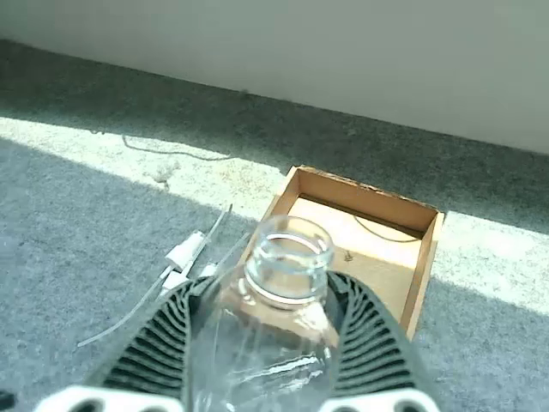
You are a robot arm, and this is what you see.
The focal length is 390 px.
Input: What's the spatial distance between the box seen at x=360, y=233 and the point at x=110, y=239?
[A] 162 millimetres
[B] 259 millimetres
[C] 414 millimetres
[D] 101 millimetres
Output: B
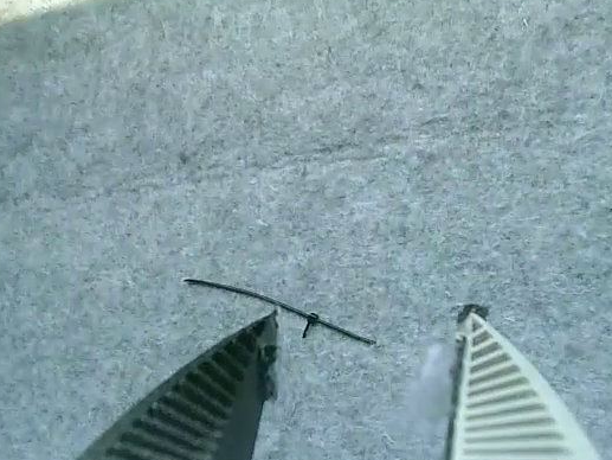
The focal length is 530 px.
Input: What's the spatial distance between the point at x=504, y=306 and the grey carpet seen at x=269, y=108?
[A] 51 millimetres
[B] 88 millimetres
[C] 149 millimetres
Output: C
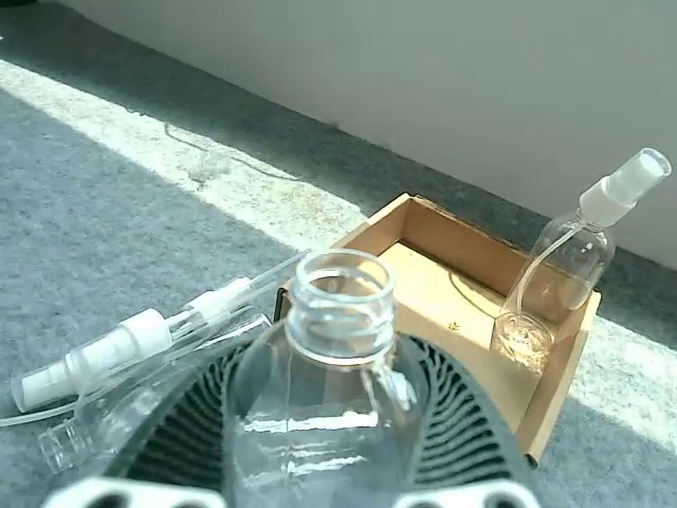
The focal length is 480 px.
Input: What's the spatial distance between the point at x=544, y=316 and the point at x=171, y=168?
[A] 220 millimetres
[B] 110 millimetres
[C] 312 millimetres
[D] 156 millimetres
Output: C
